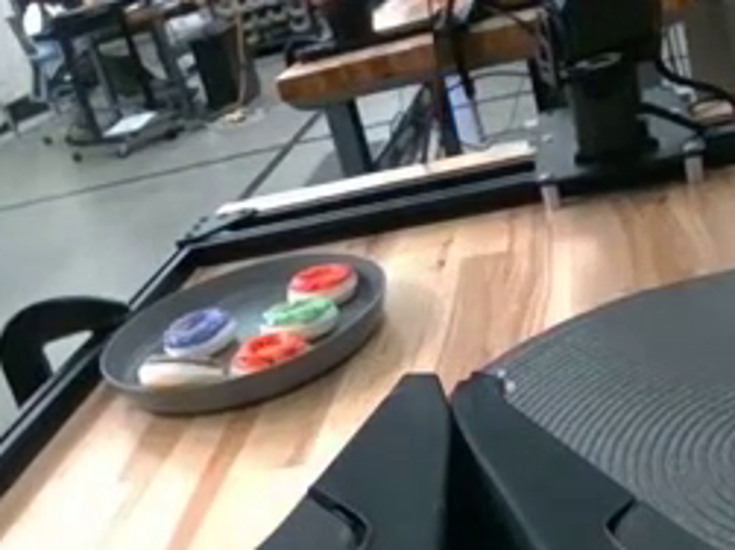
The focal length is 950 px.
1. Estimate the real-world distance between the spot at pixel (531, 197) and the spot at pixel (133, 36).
around 4629 millimeters
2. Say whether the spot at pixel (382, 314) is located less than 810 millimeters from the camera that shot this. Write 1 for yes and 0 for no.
1
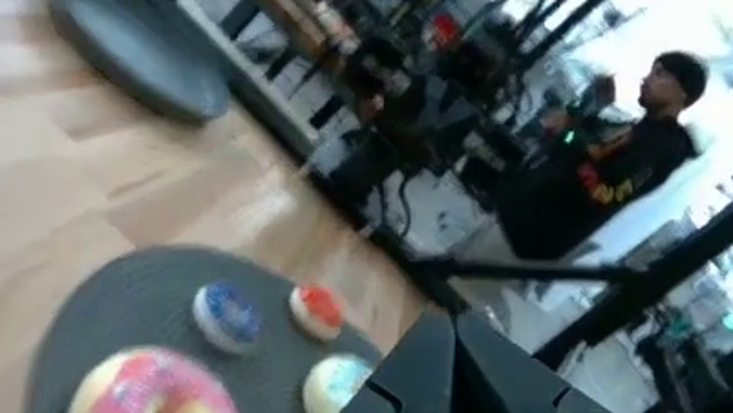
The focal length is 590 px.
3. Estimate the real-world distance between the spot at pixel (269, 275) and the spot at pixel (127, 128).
around 165 millimeters
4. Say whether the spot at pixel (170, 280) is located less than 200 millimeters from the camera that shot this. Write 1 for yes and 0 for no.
0
